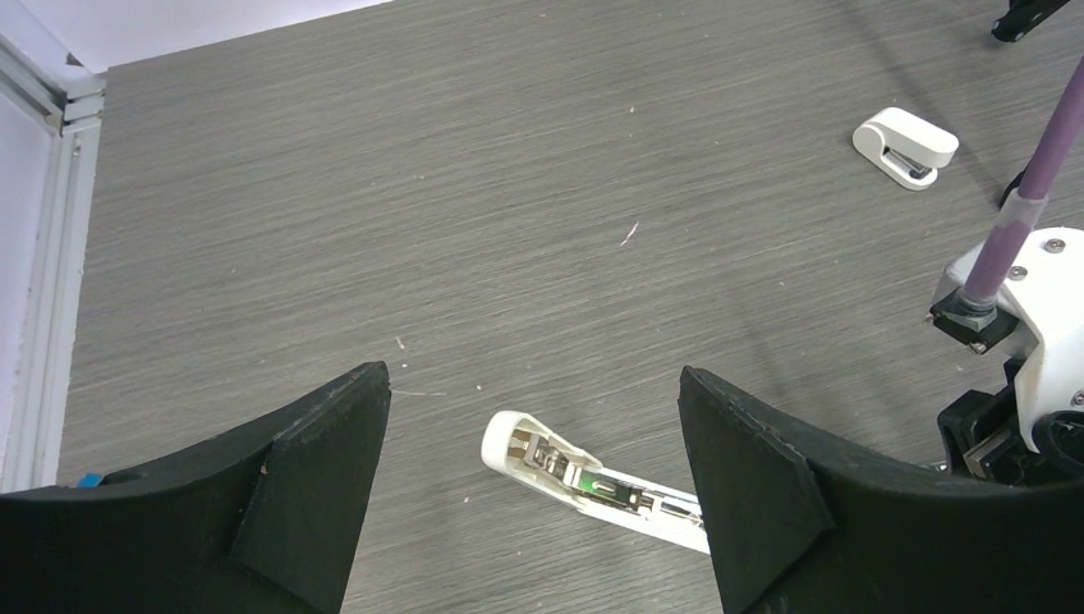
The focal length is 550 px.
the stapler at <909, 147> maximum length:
5.8 centimetres
